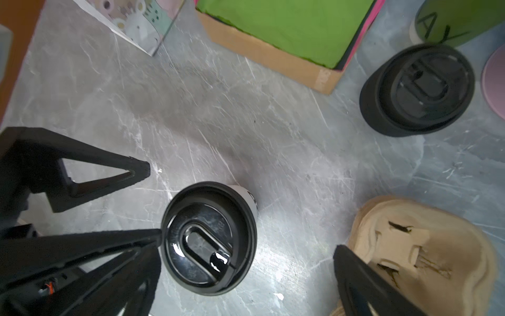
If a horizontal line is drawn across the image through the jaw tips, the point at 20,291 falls below it.
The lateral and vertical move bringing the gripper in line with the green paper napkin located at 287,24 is 48 mm right and 124 mm up.
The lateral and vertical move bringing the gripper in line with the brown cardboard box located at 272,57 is 31 mm right and 90 mm up.
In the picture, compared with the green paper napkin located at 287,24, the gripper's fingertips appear lower.
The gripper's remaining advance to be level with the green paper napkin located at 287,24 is 201 mm.
